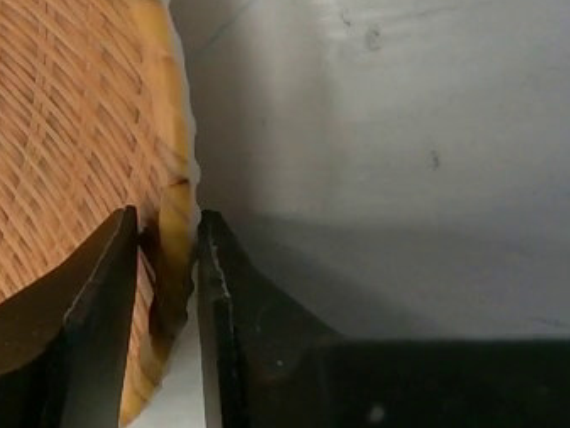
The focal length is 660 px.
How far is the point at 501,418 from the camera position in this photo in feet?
0.114

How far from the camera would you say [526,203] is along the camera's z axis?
10.4 cm

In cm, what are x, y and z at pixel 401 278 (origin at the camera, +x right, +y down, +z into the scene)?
(2.0, 1.1, 12.3)

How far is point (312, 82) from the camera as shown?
124mm

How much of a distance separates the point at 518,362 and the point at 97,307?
65 millimetres

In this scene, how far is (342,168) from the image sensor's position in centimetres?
12.5

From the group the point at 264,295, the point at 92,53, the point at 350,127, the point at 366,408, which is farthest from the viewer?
the point at 92,53

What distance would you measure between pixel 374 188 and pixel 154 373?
0.213ft

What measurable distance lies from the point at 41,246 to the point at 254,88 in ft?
0.319

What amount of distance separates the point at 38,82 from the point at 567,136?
13.7 centimetres

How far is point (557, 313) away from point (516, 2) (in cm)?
4.6

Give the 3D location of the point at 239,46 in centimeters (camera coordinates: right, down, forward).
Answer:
(-0.9, -3.5, 13.4)

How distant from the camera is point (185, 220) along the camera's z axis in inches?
4.98

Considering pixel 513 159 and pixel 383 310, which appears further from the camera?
pixel 383 310

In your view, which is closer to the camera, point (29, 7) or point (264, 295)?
point (264, 295)

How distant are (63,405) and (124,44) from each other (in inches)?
3.93

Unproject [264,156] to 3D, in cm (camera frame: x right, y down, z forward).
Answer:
(-0.4, -1.2, 13.7)

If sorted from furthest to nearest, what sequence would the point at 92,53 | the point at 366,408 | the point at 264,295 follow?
the point at 92,53
the point at 264,295
the point at 366,408

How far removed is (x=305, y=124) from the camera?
128 millimetres

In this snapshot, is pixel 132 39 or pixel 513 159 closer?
pixel 513 159

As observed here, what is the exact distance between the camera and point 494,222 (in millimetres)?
108

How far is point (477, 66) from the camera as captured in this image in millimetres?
103

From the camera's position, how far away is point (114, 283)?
0.099 metres
